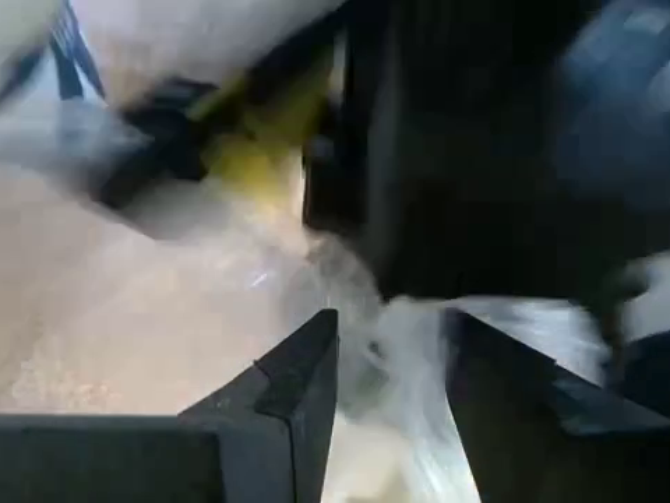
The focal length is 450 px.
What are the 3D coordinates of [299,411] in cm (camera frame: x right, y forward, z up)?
(-0.5, 6.9, -2.4)

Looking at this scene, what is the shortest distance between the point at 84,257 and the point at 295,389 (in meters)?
0.248

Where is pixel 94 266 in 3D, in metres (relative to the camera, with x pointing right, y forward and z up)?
(-0.143, 0.268, -0.009)

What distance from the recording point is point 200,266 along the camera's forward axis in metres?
0.272

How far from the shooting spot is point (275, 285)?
267 millimetres

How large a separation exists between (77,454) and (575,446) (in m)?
0.052

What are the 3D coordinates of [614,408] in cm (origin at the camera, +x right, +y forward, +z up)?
(3.8, 6.0, -2.1)

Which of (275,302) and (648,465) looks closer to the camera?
(648,465)

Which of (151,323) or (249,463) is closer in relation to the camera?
(249,463)

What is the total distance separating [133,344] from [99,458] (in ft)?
0.768

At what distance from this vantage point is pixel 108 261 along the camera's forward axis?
27.0 cm

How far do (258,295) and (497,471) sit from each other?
0.204 m

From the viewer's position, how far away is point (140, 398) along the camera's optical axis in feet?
0.778

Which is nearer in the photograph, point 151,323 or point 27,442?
point 27,442

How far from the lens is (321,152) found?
148 millimetres

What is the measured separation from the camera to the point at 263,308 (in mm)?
262

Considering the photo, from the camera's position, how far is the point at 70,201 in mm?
285

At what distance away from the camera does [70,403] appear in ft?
0.766

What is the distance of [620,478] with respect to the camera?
4.4cm

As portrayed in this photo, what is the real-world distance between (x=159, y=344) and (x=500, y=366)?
219mm
